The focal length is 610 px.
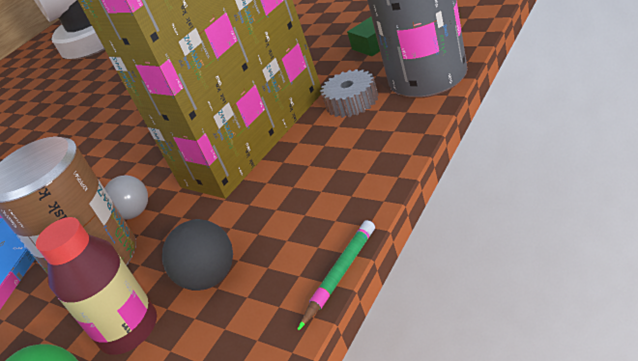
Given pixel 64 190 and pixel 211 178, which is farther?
pixel 211 178

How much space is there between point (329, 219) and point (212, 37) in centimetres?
17.4

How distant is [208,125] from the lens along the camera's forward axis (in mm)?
496

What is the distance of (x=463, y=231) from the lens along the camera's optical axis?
4.335 feet

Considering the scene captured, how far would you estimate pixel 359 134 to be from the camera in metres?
0.546

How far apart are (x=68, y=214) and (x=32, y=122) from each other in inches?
15.74

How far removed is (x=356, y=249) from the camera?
0.429m

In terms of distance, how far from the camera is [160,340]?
0.424m

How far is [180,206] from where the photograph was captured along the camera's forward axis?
21.24 inches

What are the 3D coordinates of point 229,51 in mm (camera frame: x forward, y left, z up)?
(502, 75, 108)

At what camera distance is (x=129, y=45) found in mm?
449

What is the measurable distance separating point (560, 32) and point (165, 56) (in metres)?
1.625

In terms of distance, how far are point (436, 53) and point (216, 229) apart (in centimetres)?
24.6

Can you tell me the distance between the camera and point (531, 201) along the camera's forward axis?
133.4 centimetres

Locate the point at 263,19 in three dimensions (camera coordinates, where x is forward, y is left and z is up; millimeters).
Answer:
(529, 49, 142)

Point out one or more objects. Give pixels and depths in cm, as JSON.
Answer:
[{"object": "ball", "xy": [197, 255], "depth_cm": 41.7}, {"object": "gear", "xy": [349, 93], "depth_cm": 56.5}, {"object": "can", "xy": [53, 195], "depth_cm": 42.8}, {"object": "pen", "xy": [337, 271], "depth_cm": 41.6}]
